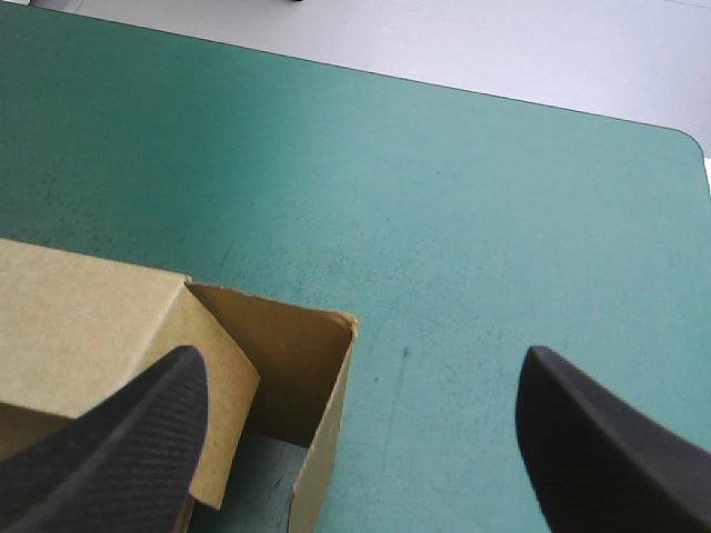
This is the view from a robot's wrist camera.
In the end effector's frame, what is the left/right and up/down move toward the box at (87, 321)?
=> left: 13.3 centimetres and down: 6.0 centimetres
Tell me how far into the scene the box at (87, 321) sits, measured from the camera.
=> 27.2 centimetres
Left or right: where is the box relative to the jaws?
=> left
